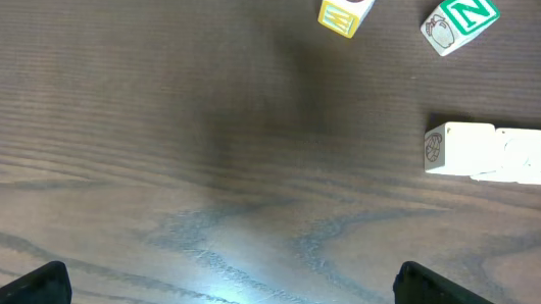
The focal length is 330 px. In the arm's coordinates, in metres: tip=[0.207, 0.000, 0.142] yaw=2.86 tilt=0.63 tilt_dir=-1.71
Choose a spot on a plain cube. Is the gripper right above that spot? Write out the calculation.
Plain cube: pixel (458, 143)
Where the gripper would land: (247, 244)
Offset right in the image ~ 0.136 m
Offset up in the image ~ 0.066 m
Image right, in the arm's axes = (cos(yaw), sin(yaw)) = (cos(2.86), sin(2.86)) = (-0.961, 0.278)
Image up, in the arm's axes = (-sin(yaw), cos(yaw)) = (-0.278, -0.961)
Move = offset right * image right + offset up * image up = 0.136 * (-0.961, 0.278) + 0.066 * (-0.278, -0.961) = (-0.149, -0.026) m
Goal = tip + move = (0.207, 0.000) + (-0.149, -0.026) = (0.058, -0.026) m
Length of the move = sqrt((-0.149)**2 + (-0.026)**2) = 0.151 m
Lined up (within 0.02 m)? 0.151 >= 0.02, so no
